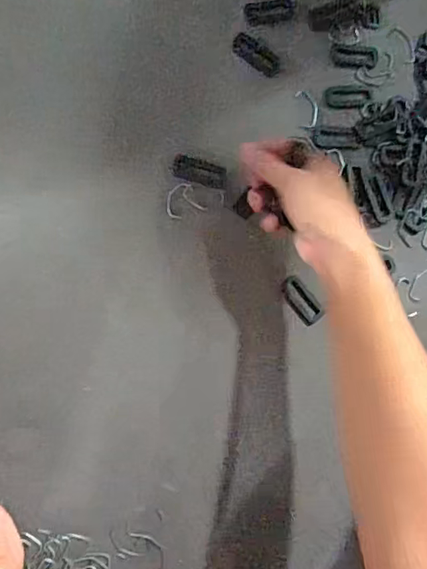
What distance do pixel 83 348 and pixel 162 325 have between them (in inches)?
2.90

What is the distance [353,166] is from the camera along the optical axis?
49.1 cm

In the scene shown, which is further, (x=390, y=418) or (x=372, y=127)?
(x=372, y=127)

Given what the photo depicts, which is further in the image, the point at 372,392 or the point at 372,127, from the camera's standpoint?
the point at 372,127

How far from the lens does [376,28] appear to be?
1.696ft

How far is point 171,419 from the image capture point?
449 millimetres

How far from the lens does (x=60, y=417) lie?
17.29 inches

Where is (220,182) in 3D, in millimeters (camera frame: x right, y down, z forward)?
(7, -94, 469)

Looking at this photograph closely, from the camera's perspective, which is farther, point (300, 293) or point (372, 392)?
point (300, 293)

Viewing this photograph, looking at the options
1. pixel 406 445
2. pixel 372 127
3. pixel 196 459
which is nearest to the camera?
pixel 406 445

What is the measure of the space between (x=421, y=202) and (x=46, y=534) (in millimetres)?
456

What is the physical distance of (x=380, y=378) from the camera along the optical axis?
1.040ft

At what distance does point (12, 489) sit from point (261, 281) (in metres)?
0.282

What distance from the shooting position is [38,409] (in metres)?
0.437

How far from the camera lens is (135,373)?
45.3cm

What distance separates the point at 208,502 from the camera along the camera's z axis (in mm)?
433

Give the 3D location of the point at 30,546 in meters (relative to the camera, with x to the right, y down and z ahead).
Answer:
(-0.150, 0.216, 0.406)

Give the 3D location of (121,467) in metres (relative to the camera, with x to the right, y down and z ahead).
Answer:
(-0.080, 0.160, 0.437)

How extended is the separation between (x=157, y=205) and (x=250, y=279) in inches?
4.29

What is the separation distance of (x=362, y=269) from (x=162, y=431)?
228 mm

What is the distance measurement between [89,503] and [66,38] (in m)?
0.426

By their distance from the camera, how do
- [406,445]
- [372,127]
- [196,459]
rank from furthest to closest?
[372,127] → [196,459] → [406,445]

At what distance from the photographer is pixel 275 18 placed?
0.514 metres
